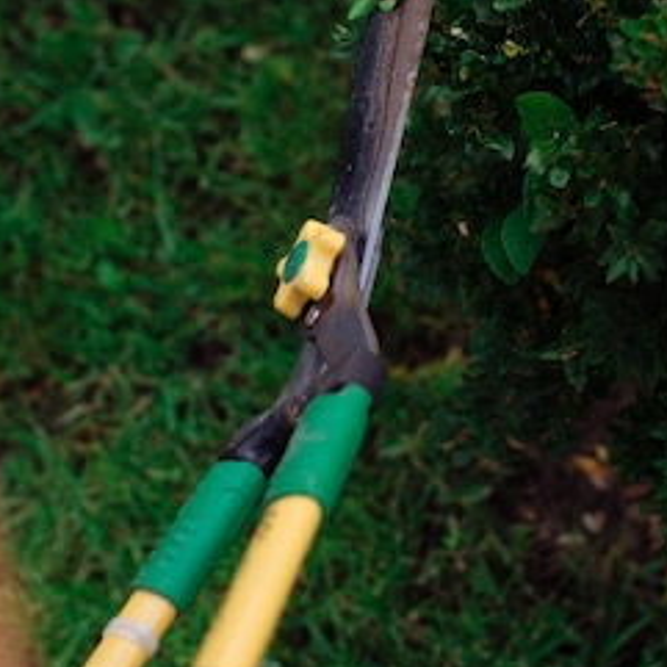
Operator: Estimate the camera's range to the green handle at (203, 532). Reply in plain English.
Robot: Looks like 1.22 m.
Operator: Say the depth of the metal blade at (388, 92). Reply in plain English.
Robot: The metal blade at (388, 92) sits about 1.29 m away.
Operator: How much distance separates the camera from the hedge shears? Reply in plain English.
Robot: Around 1.27 m.
